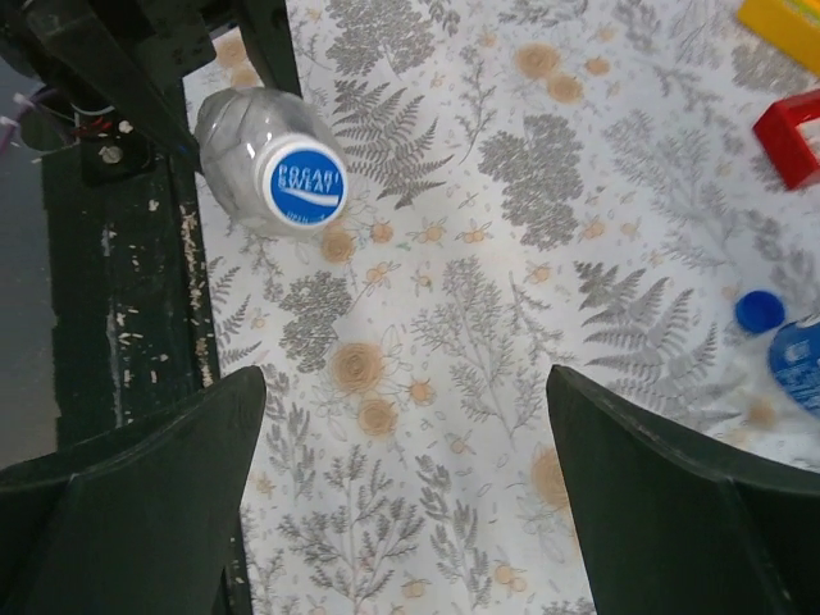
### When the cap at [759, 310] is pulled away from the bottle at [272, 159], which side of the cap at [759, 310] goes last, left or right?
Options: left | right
left

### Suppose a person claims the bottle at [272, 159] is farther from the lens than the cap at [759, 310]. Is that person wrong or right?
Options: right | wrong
wrong

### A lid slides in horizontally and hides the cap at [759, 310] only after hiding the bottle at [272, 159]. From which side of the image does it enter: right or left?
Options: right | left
left

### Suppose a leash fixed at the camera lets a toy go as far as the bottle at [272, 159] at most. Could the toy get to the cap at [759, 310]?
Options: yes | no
no

